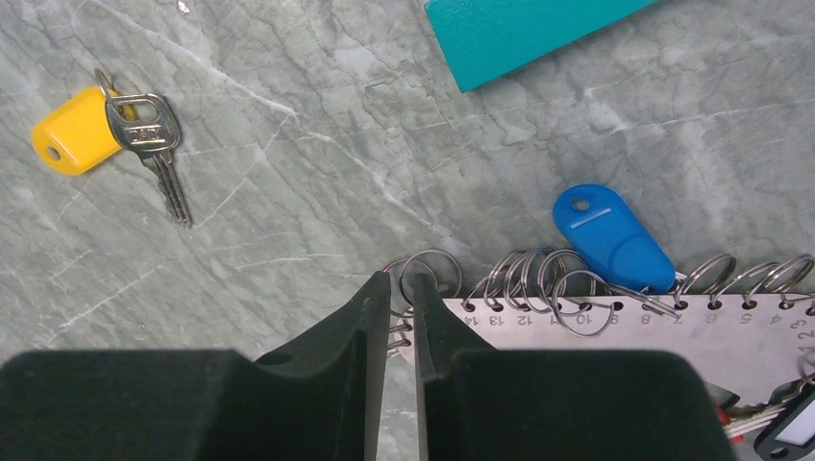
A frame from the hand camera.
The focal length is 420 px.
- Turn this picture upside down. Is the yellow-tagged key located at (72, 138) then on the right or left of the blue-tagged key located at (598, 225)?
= right
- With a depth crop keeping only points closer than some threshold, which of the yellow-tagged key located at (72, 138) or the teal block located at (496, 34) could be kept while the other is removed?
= the teal block
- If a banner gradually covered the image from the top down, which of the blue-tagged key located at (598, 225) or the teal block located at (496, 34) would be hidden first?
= the teal block
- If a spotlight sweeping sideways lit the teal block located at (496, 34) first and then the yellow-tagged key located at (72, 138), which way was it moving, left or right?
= left
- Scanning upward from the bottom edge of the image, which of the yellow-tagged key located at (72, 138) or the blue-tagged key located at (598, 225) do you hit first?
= the blue-tagged key
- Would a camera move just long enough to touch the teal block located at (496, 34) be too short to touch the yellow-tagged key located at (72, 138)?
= yes
